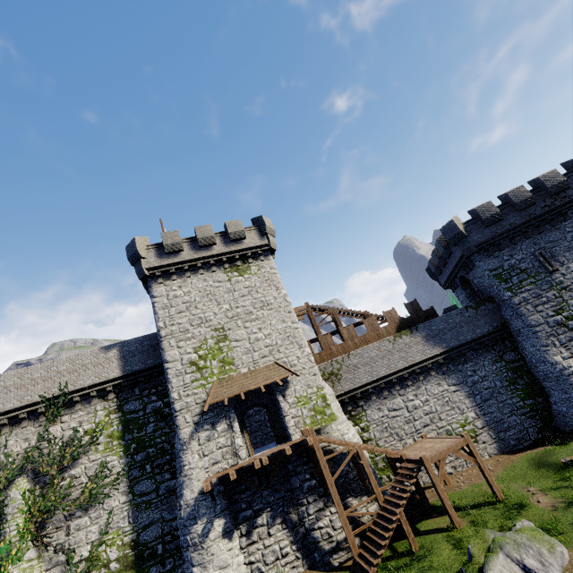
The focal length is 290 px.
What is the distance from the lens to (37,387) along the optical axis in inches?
752

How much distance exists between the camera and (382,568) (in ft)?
44.0

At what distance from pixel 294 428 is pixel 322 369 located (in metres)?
5.59

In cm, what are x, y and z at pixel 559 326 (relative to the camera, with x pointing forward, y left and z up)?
(2027, -1928, -282)

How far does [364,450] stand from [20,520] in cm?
2029

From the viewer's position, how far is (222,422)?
17750 millimetres

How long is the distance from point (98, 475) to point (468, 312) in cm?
2864

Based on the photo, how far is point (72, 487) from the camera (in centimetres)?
1716

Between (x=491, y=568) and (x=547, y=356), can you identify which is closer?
(x=491, y=568)

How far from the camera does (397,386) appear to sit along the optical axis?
864 inches

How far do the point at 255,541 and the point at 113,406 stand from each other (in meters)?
12.4

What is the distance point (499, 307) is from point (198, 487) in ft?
82.8

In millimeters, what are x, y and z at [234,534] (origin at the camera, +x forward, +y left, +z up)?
(15398, 2815, -13353)

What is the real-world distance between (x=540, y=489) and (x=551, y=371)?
847 cm

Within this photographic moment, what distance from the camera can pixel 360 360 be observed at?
22562mm

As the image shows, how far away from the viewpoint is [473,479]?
59.0ft

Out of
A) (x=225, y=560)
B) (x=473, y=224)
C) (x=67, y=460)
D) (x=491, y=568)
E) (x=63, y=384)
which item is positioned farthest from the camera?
(x=473, y=224)

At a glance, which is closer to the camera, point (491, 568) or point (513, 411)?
point (491, 568)

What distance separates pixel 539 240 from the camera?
22.2m

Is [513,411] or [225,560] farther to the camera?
[513,411]

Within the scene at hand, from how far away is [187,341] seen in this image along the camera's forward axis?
64.7 feet

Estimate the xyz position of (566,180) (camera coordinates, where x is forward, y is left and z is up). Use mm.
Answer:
(21938, -21423, 8124)

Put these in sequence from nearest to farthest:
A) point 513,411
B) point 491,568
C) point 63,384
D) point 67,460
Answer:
1. point 491,568
2. point 67,460
3. point 63,384
4. point 513,411
